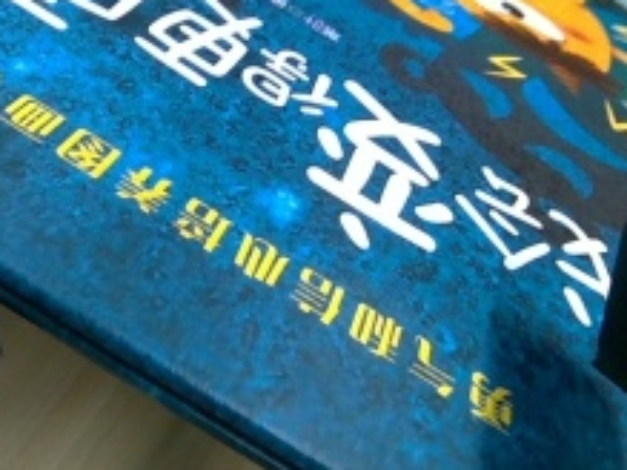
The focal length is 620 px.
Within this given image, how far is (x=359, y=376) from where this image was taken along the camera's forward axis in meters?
0.083

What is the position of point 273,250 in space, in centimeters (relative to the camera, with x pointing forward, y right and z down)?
(8.8, -0.6, 0.2)

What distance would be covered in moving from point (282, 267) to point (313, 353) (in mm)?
13

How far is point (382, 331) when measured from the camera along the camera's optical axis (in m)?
0.089

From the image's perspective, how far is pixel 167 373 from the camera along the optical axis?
0.071 meters

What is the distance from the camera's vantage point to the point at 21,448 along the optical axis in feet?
0.470

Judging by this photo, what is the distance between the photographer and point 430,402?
3.36 inches

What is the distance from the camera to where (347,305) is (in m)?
0.089

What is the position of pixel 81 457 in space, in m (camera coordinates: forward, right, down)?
(0.148, -0.056, 0.054)

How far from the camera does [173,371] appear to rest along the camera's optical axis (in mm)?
71

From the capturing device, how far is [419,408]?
0.275 ft

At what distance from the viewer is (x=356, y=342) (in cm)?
8.6

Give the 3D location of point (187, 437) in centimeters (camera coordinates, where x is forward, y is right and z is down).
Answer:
(16.1, -3.3, 5.2)
